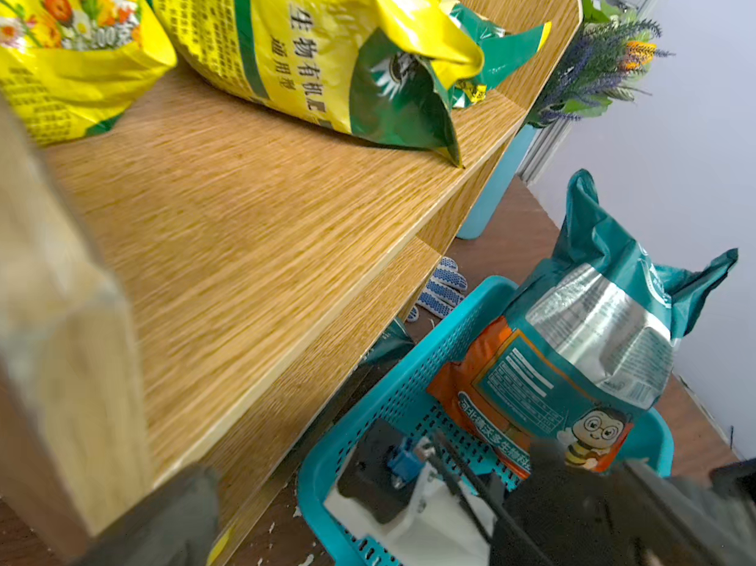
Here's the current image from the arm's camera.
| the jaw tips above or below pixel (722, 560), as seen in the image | above |
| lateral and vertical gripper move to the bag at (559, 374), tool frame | 149 mm to the right, 185 mm down |
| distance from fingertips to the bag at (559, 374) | 335 mm |
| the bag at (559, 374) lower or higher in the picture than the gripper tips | higher |
